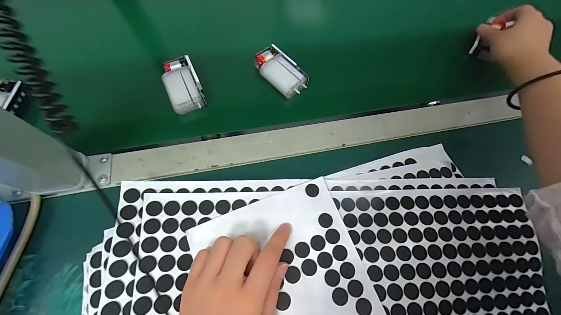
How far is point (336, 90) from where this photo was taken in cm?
80.6

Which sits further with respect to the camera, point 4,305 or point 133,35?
point 133,35

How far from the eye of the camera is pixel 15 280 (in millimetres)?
232

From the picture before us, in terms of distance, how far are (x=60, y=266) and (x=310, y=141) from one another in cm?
30.0

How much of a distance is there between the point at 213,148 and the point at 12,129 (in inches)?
6.82

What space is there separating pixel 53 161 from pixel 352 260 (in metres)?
0.316

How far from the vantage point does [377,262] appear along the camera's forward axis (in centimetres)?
23.8

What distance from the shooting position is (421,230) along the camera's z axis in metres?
0.250

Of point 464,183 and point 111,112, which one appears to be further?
point 111,112

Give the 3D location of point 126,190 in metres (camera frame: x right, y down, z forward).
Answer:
(-0.158, 0.034, 0.243)

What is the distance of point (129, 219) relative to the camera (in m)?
0.234

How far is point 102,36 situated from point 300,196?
581mm

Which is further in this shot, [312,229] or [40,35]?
[40,35]

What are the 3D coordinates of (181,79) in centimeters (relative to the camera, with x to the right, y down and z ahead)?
(-12.8, -10.2, 30.9)

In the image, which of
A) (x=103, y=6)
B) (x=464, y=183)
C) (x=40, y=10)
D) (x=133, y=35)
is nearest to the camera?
(x=464, y=183)

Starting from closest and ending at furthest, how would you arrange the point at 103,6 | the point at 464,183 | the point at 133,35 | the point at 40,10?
the point at 464,183 < the point at 40,10 < the point at 103,6 < the point at 133,35

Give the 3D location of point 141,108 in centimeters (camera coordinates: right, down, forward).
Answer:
(-39.4, -14.0, 67.5)

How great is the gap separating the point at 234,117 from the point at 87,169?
2.192 feet

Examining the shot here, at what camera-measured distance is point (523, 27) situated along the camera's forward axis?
31.2 cm

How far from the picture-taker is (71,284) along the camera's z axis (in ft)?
0.771

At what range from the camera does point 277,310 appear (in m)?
0.217

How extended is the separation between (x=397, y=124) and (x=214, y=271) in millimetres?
289

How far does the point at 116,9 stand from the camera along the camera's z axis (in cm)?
52.9
